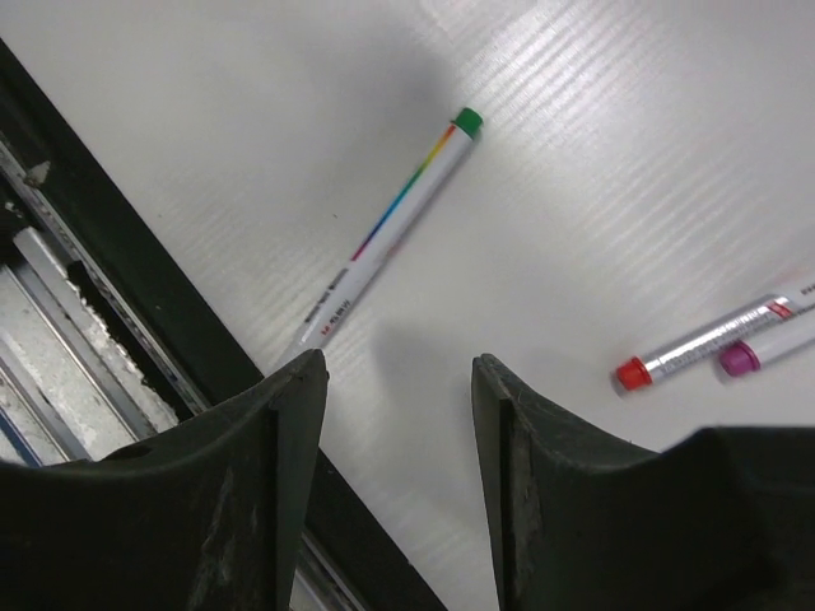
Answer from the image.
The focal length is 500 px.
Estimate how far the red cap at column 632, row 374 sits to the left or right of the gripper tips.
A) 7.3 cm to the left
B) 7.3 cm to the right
B)

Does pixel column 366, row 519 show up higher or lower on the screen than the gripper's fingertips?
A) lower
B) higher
A)

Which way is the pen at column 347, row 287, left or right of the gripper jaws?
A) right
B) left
B)

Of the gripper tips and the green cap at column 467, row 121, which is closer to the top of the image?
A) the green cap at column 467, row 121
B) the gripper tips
A)

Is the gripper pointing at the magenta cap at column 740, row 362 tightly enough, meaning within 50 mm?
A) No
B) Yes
A)

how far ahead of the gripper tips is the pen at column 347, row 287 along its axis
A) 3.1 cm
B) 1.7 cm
A)

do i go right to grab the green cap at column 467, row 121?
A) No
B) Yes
B)

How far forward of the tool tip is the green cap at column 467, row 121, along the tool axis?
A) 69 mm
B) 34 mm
A)

